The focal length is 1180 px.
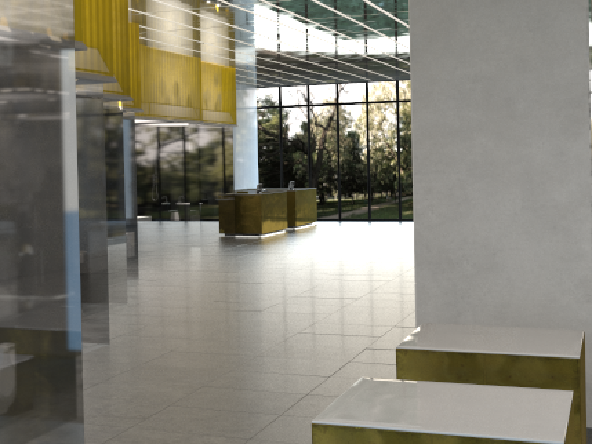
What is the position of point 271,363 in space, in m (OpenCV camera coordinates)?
(-0.36, 1.85, 16.09)

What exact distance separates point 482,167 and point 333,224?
38.1 meters

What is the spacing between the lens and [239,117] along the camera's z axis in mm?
50978

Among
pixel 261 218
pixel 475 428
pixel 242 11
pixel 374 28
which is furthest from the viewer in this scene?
pixel 261 218

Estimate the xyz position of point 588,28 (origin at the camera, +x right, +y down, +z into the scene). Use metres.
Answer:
(2.67, -1.88, 12.61)

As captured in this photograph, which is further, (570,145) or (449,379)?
(570,145)

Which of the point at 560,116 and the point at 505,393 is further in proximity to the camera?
the point at 560,116

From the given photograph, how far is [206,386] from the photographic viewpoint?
14.3m

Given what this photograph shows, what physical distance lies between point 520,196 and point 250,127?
4021 cm

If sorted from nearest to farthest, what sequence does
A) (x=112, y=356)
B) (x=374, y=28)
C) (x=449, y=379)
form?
1. (x=449, y=379)
2. (x=112, y=356)
3. (x=374, y=28)

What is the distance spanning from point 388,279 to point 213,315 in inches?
291

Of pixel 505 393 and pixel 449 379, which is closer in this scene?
pixel 505 393

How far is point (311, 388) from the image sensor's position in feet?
47.3

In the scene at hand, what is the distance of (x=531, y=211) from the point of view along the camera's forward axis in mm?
12813

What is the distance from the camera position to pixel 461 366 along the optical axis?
32.7 feet

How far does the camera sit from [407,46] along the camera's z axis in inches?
1444

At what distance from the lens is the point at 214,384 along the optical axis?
1448 cm

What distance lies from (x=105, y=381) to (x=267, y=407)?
7.51 feet

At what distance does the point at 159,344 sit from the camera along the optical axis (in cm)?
1755

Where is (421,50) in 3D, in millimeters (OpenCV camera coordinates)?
(1214, -1766, 12949)

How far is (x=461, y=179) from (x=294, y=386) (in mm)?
3255

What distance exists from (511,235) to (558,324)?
0.96m

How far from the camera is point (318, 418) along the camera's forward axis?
721 cm
